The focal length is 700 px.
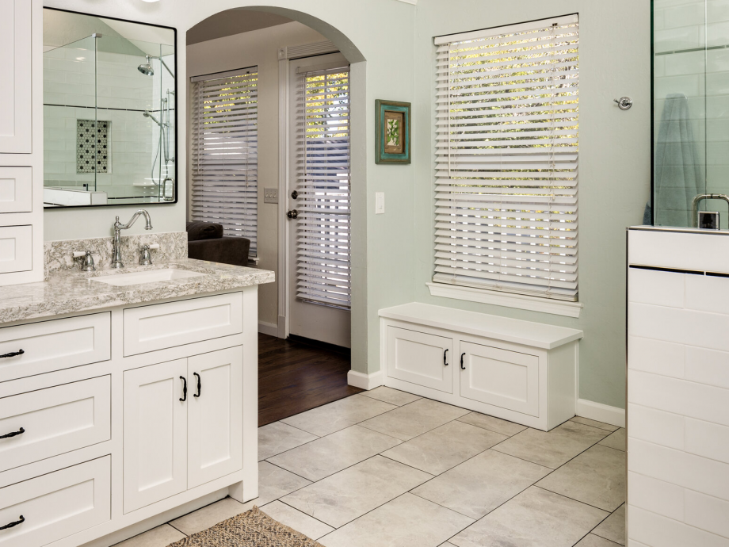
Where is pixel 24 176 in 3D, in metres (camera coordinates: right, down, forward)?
(-1.18, -0.34, 2.29)

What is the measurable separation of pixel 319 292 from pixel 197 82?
224 cm

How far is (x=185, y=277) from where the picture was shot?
8.99 feet

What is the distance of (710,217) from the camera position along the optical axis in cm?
221

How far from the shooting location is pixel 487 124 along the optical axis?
4.20 m

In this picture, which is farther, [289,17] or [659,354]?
[289,17]

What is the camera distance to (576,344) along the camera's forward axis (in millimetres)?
3959

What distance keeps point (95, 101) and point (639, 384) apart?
7.50ft

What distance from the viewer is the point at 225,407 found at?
258 centimetres

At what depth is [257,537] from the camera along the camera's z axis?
2.44 meters

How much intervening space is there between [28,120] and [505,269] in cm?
282

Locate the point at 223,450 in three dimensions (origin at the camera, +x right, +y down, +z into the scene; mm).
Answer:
(-532, 670, 2588)

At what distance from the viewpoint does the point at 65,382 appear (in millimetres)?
2078

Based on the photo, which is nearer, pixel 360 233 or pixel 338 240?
pixel 360 233

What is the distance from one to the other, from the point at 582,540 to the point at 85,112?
2.49m

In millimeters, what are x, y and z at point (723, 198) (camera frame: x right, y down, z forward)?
(1040, -220, 2196)

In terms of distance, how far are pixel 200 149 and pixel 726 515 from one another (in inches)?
193

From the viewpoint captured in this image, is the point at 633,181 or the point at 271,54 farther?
the point at 271,54

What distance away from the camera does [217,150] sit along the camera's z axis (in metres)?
5.86

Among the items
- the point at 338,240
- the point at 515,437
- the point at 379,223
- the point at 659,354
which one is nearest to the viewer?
the point at 659,354

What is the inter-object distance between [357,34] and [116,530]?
9.64 ft

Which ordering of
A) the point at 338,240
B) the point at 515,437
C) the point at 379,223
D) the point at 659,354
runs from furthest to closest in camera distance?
the point at 338,240 → the point at 379,223 → the point at 515,437 → the point at 659,354

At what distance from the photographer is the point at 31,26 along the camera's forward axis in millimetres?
2271
